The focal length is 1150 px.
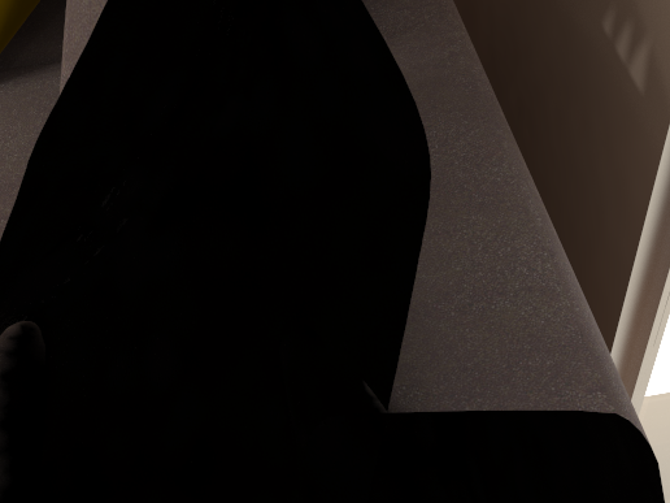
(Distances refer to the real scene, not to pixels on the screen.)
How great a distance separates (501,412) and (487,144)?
1.32 feet

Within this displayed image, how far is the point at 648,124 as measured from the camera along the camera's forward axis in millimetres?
1287

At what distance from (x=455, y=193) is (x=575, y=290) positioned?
14 cm

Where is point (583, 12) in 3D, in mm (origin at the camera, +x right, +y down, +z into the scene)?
(311, -299, 1435)

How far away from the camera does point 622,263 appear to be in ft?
4.71

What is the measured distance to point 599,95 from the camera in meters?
1.43

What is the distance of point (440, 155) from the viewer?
1.06 m

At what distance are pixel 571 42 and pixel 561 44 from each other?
41 mm

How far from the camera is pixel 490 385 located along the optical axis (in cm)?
88

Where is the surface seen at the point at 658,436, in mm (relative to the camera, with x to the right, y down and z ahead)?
(426, 242, 1509)

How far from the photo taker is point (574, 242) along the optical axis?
5.27 ft

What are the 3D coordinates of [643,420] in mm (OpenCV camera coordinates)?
(418, 229, 1558)

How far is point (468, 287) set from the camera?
949mm

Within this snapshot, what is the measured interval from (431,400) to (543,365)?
9 centimetres

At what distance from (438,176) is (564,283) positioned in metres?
0.16

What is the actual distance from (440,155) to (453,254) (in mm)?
123

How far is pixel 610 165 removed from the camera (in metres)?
1.42

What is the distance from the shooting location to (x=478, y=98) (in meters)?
1.11
